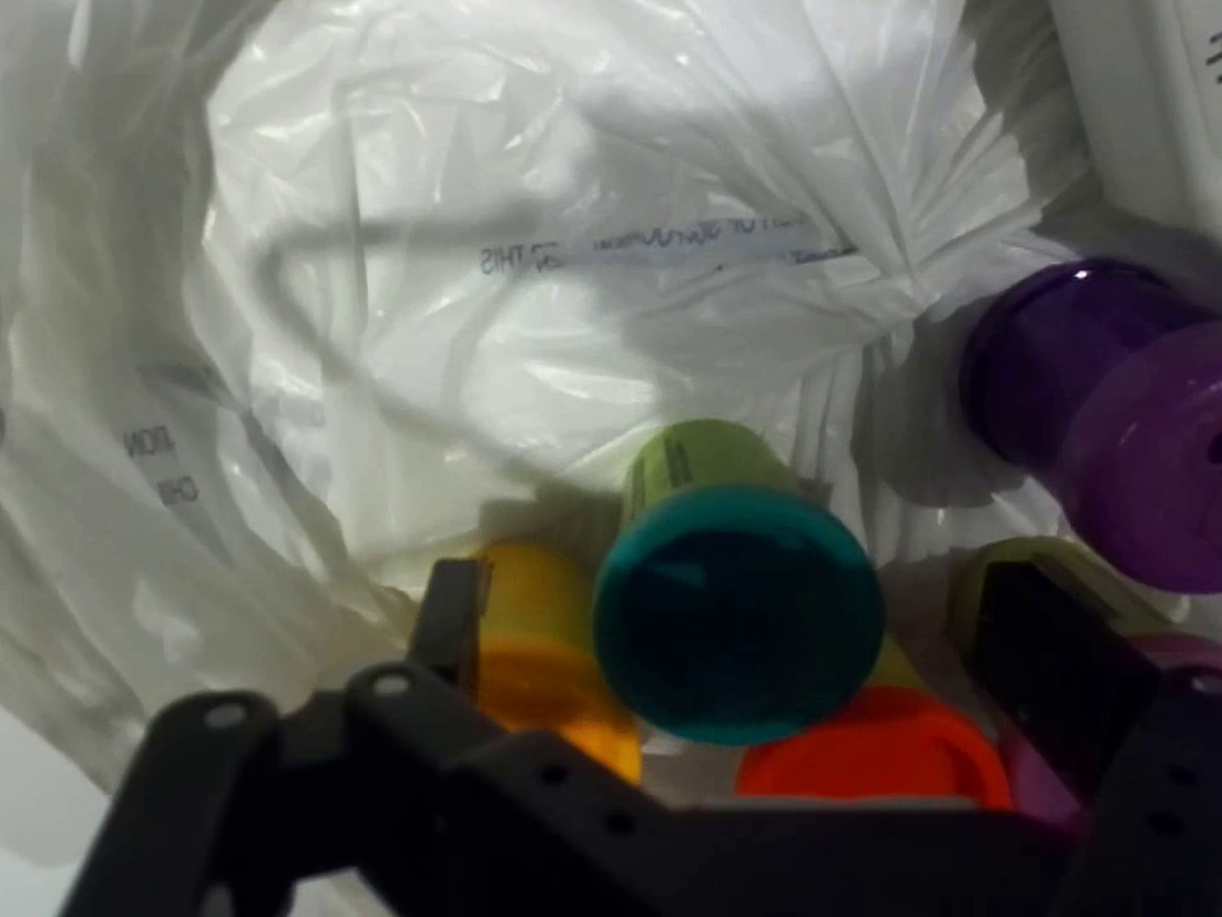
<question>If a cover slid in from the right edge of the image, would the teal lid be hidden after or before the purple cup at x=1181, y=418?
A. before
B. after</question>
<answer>B. after</answer>
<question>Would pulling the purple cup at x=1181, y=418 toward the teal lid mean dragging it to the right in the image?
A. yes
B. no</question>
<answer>B. no</answer>
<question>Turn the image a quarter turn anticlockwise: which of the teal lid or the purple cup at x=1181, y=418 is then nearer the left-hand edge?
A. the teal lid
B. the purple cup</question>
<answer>B. the purple cup</answer>
